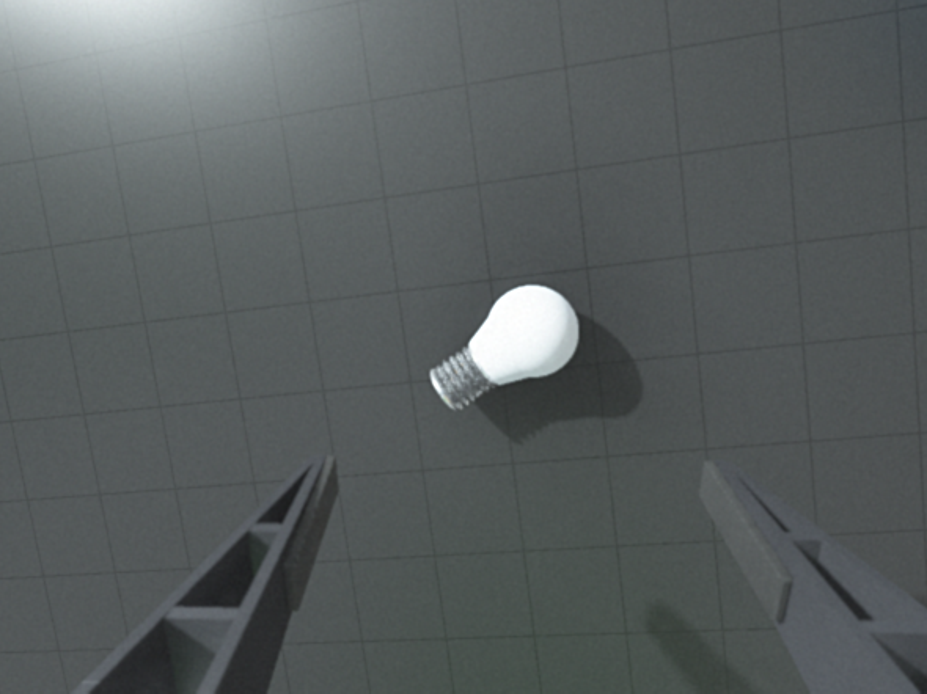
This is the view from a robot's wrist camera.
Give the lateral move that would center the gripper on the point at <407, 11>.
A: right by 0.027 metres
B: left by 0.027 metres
B
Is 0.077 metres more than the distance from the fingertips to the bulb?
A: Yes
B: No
A
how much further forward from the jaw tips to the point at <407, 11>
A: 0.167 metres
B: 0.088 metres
B
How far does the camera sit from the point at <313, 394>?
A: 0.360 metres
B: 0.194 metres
B
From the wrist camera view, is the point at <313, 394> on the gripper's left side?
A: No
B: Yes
B
